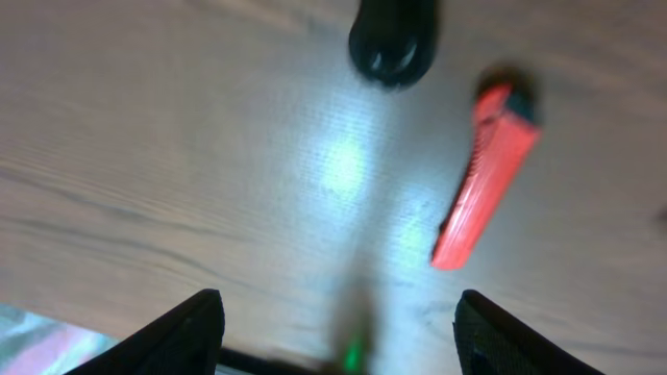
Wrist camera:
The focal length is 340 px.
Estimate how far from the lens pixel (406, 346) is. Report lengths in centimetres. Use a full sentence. Looking through the camera, pixel (406, 346) is about 34.8 cm away.
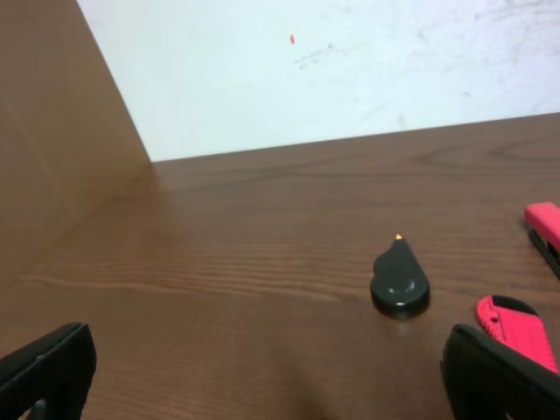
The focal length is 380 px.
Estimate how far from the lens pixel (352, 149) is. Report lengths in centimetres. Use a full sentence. Looking through the camera, pixel (352, 149) is about 58.6 cm away.
